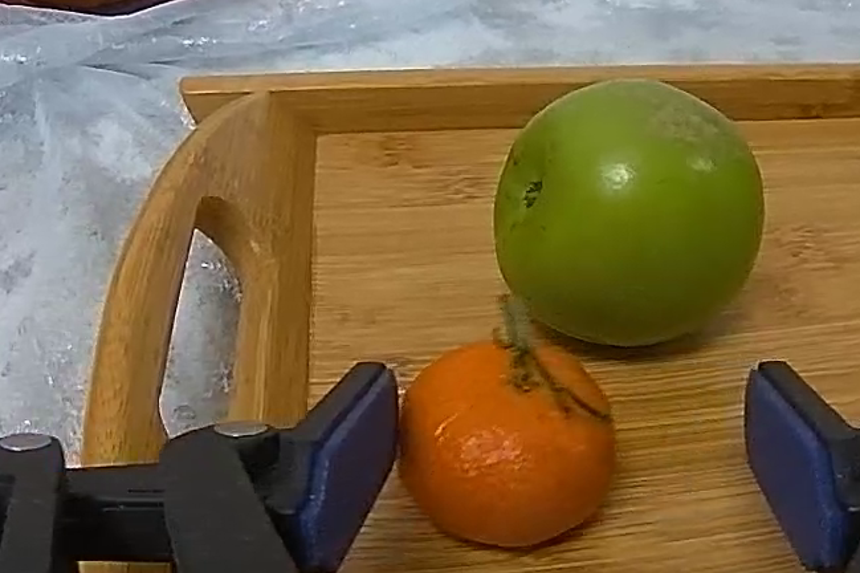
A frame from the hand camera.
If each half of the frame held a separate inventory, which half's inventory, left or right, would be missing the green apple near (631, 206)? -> left
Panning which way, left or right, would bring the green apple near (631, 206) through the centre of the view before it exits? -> right
